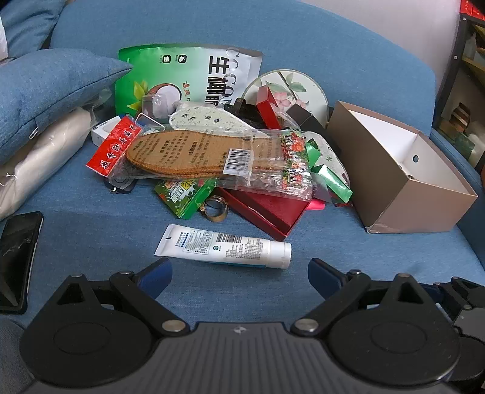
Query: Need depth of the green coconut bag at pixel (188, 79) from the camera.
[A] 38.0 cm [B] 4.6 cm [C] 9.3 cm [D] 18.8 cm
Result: [A]
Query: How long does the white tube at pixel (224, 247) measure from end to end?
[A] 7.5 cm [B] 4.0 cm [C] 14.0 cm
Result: [C]
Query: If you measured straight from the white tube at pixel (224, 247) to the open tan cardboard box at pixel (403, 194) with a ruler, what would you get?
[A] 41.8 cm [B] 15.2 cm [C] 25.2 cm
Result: [C]
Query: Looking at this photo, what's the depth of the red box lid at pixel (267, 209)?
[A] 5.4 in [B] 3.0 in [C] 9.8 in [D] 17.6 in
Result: [C]
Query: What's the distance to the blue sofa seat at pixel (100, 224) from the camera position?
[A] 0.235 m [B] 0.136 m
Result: [A]
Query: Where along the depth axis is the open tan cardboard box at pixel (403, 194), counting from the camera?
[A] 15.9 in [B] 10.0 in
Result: [B]
